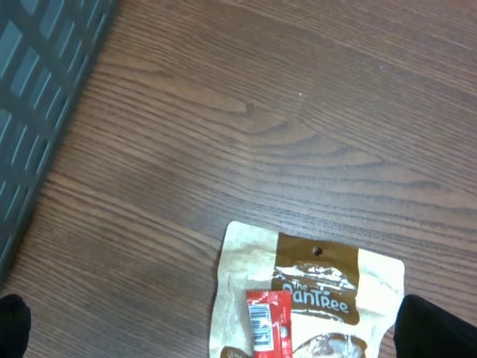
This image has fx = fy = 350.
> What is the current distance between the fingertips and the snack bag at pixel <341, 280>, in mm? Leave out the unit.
215
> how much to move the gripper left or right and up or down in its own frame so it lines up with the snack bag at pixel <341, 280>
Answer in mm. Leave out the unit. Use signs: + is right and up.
[108, -113]
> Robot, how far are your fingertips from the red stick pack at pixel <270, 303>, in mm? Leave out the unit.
179
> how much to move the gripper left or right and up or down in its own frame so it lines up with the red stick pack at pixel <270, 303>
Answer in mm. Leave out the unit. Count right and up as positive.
[48, -117]
